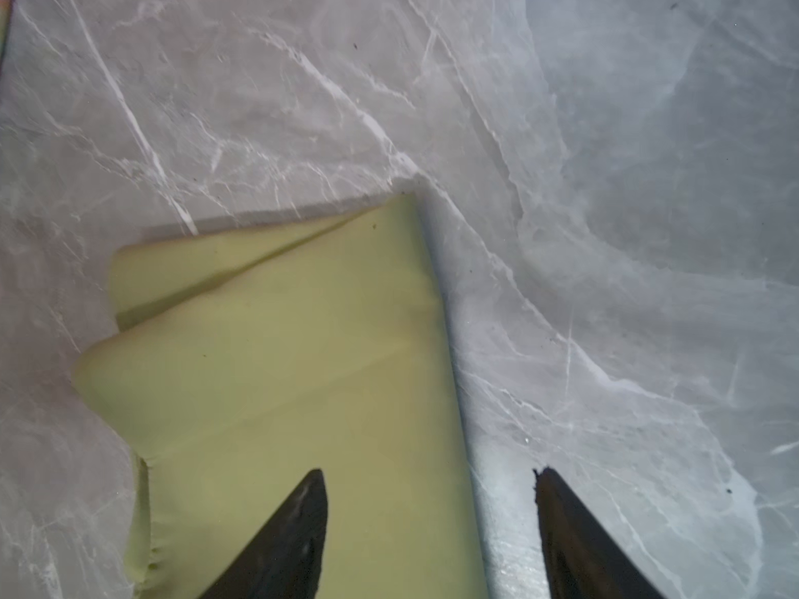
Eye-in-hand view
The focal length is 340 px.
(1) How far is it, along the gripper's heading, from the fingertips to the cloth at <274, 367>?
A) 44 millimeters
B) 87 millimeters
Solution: B)
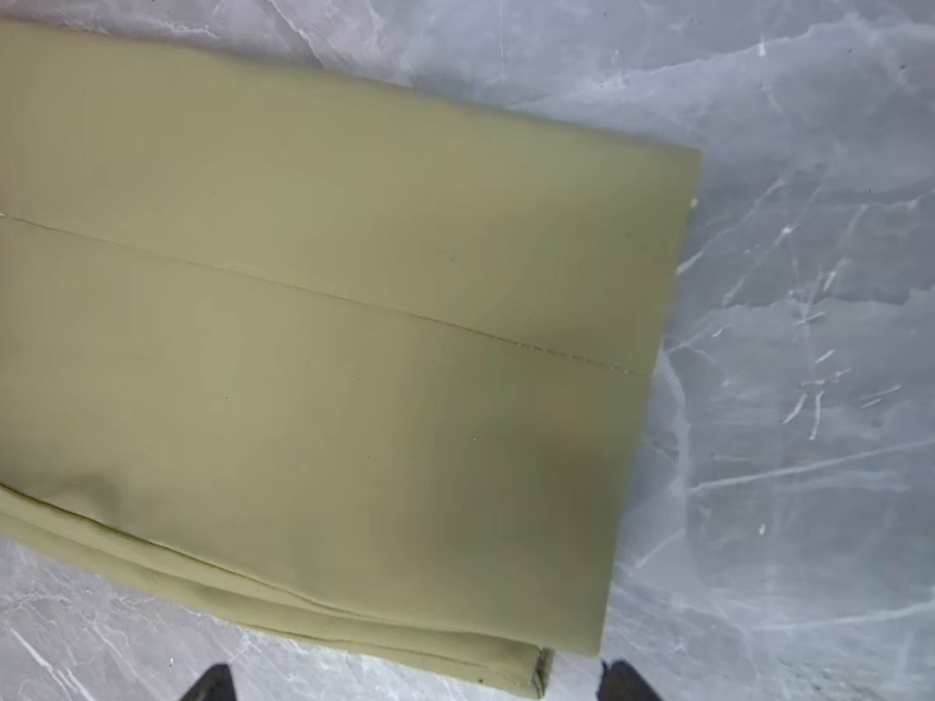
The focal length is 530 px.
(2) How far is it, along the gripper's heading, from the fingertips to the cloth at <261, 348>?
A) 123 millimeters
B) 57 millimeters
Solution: A)
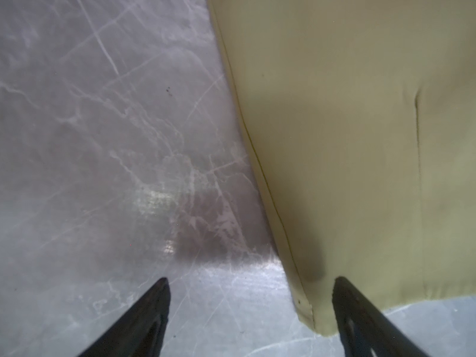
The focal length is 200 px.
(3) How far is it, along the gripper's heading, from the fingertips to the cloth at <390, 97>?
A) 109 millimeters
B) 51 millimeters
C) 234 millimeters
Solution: B)
